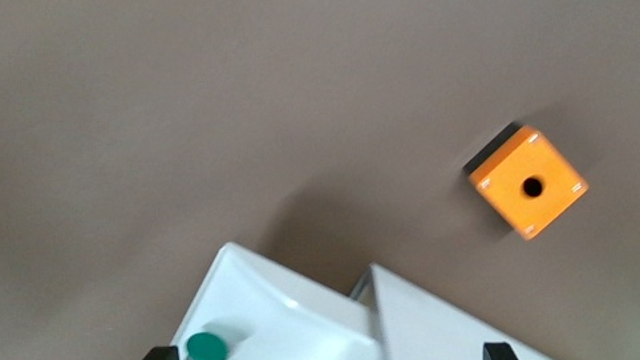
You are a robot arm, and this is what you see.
**Question:** For the green button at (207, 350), the stationary target, which direction must the orange box at (519, 174) be moved horizontally in the image?
a. right
b. left
**Answer:** b

**Question:** Determine whether a 70 centimetres forward translation of the gripper leaves the fingertips short of the point level with the orange box at (519, 174).
a. No
b. Yes
**Answer:** a

**Question:** Which way in the image, up or down, should the robot move the green button to put it at the orange box at (519, 174)?
a. up
b. down
**Answer:** a

